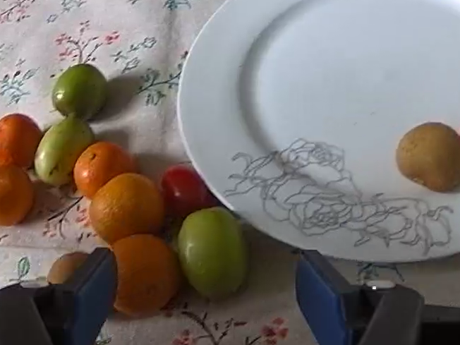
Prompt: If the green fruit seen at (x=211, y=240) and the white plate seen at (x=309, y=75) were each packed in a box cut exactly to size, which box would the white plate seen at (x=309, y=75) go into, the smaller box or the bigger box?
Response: the bigger box

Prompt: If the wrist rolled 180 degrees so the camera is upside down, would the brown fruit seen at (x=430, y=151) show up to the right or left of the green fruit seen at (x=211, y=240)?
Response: left

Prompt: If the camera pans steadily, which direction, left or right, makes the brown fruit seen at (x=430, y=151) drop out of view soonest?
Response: left

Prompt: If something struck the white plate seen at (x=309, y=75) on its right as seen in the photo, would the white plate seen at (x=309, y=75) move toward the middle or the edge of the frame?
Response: the middle

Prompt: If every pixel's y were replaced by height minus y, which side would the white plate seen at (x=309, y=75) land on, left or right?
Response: right

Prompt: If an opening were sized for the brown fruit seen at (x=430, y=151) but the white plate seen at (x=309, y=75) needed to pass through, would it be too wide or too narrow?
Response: too narrow

